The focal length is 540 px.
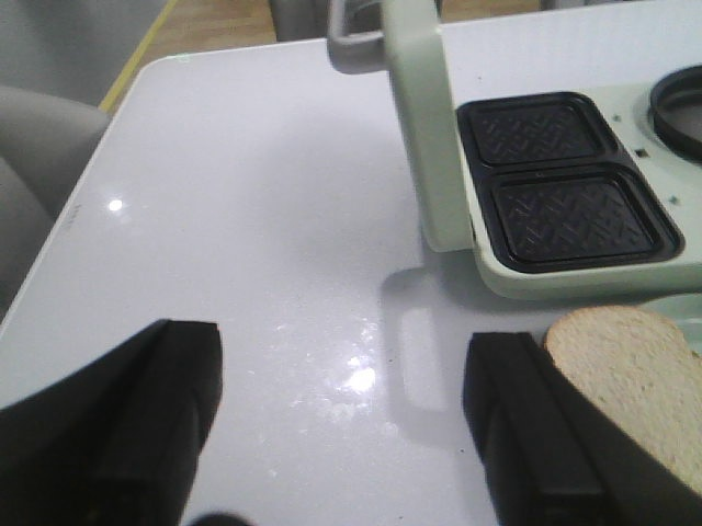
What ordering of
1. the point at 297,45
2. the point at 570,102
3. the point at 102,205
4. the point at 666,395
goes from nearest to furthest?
the point at 666,395 < the point at 570,102 < the point at 102,205 < the point at 297,45

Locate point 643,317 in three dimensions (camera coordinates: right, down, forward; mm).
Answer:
(205, 55, 381)

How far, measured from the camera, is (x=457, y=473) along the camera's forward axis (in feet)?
1.180

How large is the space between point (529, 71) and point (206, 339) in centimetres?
71.5

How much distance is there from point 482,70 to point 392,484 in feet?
1.869

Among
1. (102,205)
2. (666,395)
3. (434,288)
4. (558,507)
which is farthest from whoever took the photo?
(102,205)

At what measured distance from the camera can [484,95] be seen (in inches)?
27.21

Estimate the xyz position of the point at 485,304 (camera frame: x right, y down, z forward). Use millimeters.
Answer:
(113, 55, 455)

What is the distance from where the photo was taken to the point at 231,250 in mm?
541

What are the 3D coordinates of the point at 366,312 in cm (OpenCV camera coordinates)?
(1.3, 6.4, 46.4)

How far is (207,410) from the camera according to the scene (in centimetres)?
10.2

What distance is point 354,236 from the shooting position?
1.759ft

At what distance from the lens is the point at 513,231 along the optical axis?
43.6 cm

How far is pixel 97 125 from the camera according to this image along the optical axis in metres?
0.749

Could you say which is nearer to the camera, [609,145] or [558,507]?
[558,507]

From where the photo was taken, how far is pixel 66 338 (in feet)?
1.587

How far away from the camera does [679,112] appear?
52.0cm

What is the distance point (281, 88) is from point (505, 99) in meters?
0.340

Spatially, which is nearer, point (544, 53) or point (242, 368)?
point (242, 368)

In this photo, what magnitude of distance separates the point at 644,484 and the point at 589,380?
31.3cm

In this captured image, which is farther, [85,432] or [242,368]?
[242,368]

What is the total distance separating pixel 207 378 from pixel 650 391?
332 mm

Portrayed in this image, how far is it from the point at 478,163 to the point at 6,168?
580 mm
